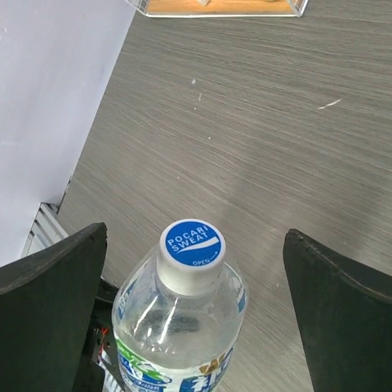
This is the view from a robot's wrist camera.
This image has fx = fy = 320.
Compute the depth of the white cap at pixel x=192, y=249 in camera coordinates.
Options: 6.8cm | 13.7cm | 27.8cm | 3.3cm
Answer: 13.7cm
